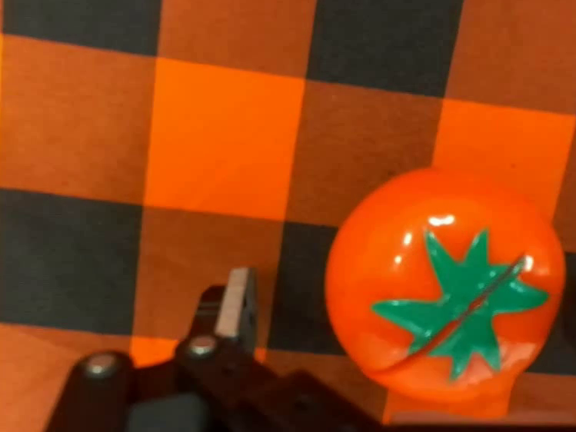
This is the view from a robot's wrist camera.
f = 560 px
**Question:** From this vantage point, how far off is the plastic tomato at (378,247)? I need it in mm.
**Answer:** 130 mm from the camera.

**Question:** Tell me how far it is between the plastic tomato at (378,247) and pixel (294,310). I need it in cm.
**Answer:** Close to 5.1 cm.

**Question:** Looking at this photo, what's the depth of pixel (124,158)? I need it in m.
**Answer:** Close to 0.158 m.

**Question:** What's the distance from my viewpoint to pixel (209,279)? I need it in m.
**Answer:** About 0.168 m from the camera.

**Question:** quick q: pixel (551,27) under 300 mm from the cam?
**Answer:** yes

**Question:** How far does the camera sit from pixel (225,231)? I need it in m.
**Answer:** Roughly 0.165 m.

